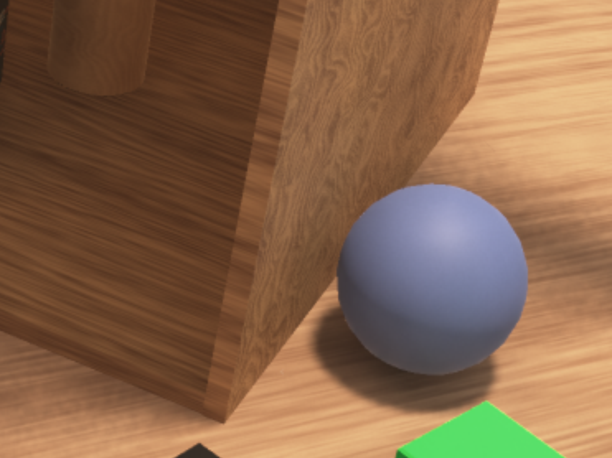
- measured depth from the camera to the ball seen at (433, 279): 0.472 meters
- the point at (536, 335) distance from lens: 0.537 meters
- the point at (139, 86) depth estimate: 0.610 meters
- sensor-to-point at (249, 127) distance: 0.602 meters
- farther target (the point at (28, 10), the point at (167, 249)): The point at (28, 10)
